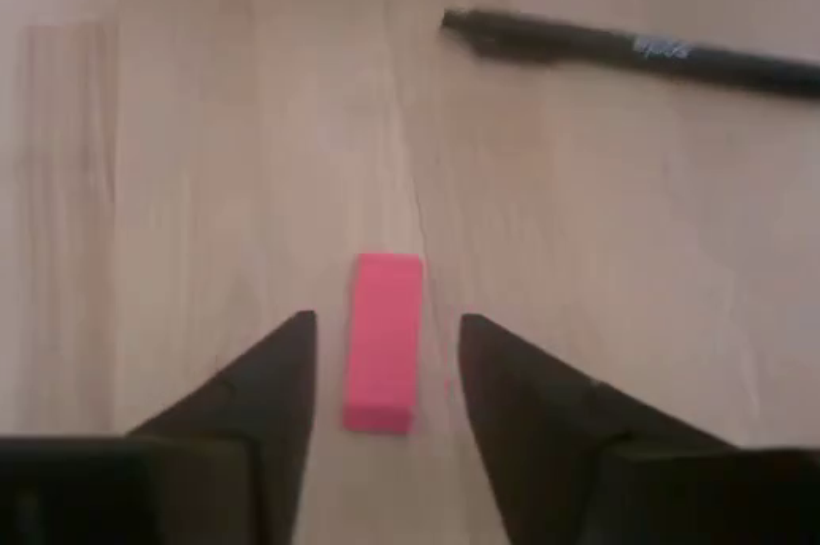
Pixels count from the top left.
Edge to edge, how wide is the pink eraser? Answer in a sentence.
That'd be about 1.9 centimeters.
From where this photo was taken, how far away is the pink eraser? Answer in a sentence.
The camera is 14.1 centimeters from the pink eraser.
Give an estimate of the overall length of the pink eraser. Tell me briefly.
5.1 centimeters or so.
